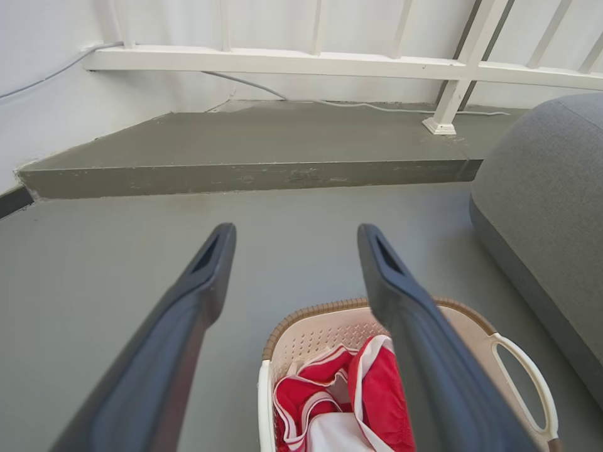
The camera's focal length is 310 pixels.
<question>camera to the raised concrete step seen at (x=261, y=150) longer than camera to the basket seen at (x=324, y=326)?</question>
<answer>yep</answer>
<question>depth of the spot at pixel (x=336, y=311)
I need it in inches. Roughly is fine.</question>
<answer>The depth of the spot at pixel (x=336, y=311) is 14 inches.</answer>
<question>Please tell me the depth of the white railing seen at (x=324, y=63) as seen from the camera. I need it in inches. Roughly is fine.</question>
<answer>The estimated depth of the white railing seen at (x=324, y=63) from the camera is 26 inches.</answer>
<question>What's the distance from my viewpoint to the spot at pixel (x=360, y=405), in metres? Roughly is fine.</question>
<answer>Along the camera's viewing axis, the spot at pixel (x=360, y=405) is 0.35 metres out.</answer>
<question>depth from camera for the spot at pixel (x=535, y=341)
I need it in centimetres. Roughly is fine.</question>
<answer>The distance from the camera to the spot at pixel (x=535, y=341) is 51 centimetres.</answer>
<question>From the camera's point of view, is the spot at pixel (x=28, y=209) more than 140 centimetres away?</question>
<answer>nope</answer>
